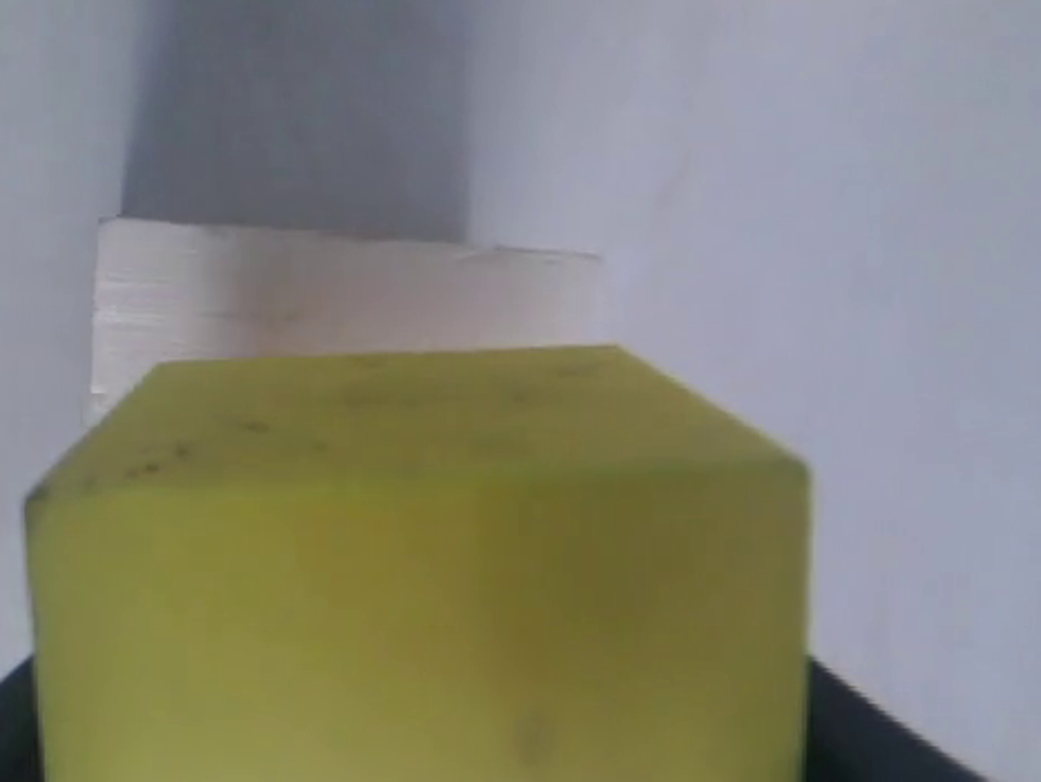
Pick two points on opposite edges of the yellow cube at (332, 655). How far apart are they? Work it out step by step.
Real size ~ 5.6 cm
Endpoints: (36, 655), (807, 655)
Size in the image = 807 - 36 = 771 px
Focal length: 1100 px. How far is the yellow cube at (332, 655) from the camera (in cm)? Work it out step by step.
Distance from the camera = focal length * real size / size in the image = 1100 * 5.6 / 771 = 8.0 cm
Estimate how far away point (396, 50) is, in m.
0.25
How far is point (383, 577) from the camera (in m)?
0.08
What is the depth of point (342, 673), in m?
0.08
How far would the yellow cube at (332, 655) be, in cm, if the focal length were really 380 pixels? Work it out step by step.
Distance from the camera = focal length * real size / size in the image = 380 * 5.6 / 771 = 2.8 cm
